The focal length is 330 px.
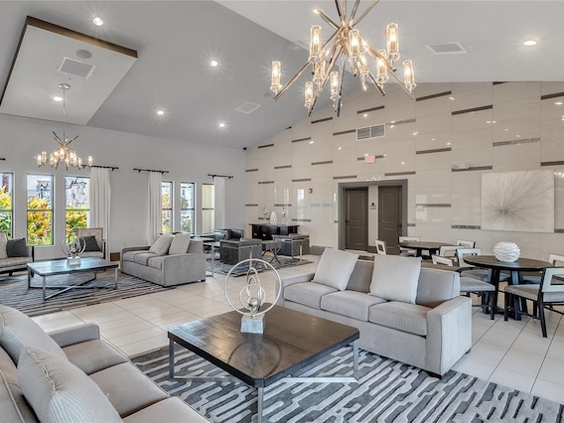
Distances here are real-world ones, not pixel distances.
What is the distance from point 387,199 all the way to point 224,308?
5518mm

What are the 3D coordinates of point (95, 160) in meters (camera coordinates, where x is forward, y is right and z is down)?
(8.08, -4.57, -1.26)

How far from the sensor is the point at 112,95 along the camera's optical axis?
681cm

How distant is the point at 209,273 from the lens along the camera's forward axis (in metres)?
7.01

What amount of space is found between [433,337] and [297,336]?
116 centimetres

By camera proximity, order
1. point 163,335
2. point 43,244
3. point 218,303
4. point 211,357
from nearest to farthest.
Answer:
point 211,357
point 163,335
point 218,303
point 43,244

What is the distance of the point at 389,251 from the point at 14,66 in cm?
846

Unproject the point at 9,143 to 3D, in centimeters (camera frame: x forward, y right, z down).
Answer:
(693, -577, -144)

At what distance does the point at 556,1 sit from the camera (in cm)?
318

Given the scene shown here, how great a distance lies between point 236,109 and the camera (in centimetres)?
846

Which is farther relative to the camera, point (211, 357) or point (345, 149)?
point (345, 149)

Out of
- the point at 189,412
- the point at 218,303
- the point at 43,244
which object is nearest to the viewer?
the point at 189,412

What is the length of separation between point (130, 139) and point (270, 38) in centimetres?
485

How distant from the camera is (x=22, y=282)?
19.7 ft

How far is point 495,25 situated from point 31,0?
5541mm

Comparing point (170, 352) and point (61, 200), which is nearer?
point (170, 352)

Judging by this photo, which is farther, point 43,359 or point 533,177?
point 533,177

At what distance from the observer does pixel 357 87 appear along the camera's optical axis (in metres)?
8.69

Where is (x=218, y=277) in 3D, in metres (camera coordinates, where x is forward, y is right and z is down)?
(6.67, -1.27, 1.32)

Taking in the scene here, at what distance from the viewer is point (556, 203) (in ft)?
19.8

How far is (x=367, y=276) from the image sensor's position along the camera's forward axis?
12.6ft

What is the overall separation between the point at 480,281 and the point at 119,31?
6.14 meters

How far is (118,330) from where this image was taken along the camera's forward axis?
3830mm
